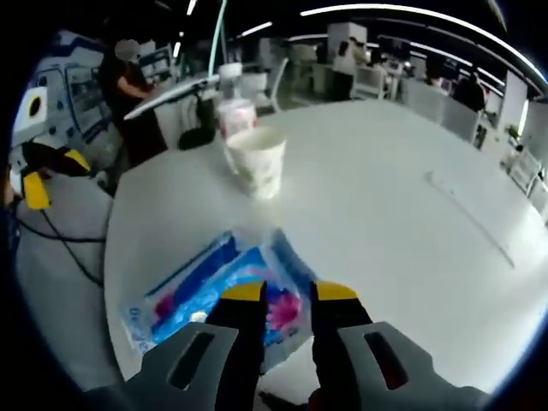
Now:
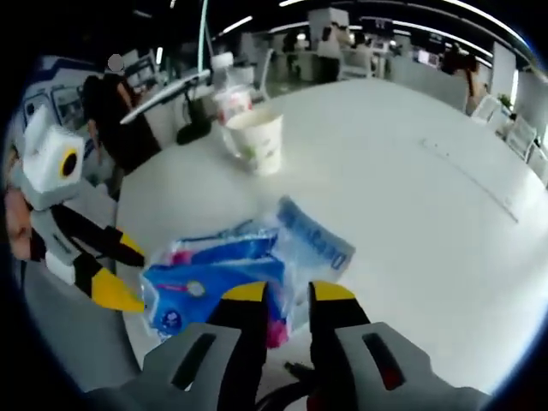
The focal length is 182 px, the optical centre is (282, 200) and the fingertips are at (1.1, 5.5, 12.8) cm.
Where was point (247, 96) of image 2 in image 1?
[252, 111]
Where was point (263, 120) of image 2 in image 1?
[264, 145]
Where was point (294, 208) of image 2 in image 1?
[285, 244]
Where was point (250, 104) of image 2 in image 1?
[255, 120]
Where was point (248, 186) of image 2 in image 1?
[243, 209]
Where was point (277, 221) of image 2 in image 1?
[267, 254]
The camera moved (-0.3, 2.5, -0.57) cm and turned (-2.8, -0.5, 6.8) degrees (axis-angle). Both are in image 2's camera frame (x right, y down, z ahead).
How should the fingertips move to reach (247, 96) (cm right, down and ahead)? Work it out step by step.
In image 1: (252, 111)
Lens distortion: too large to triangulate
Depth by eye ~ 23.6 cm
Right of the camera ~ -5.4 cm
Down from the camera ~ -15.6 cm
Offset = (right, down, depth) - fingertips = (-5.4, -15.6, 23.6) - (1.1, 5.5, 12.8) = (-6.5, -21.1, 10.8) cm
Between the fingers? no
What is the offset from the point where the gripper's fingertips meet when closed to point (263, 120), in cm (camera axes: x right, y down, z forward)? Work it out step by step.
In image 1: (264, 145)
Lens distortion: too large to triangulate
Depth by eye ~ 23.9 cm
Right of the camera ~ -2.8 cm
Down from the camera ~ -11.4 cm
Offset = (right, down, depth) - fingertips = (-2.8, -11.4, 23.9) - (1.1, 5.5, 12.8) = (-3.9, -16.9, 11.1) cm
Between the fingers? no
